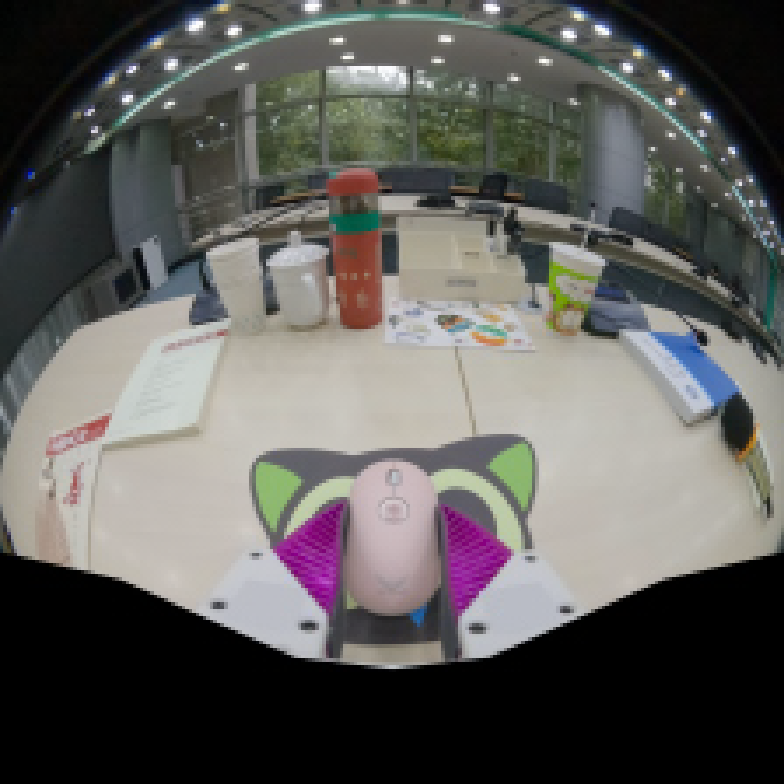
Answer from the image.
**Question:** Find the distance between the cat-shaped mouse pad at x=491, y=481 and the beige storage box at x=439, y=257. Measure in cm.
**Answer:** 39.9

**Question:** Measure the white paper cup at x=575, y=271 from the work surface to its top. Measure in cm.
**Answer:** 13.4

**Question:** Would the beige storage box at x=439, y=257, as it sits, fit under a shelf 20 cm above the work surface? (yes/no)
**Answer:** Yes.

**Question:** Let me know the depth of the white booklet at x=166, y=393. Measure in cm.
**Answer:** 31.8

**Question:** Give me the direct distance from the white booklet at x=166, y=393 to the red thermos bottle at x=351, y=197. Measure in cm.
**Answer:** 33.9

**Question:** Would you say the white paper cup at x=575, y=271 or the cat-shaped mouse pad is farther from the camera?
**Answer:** white paper cup

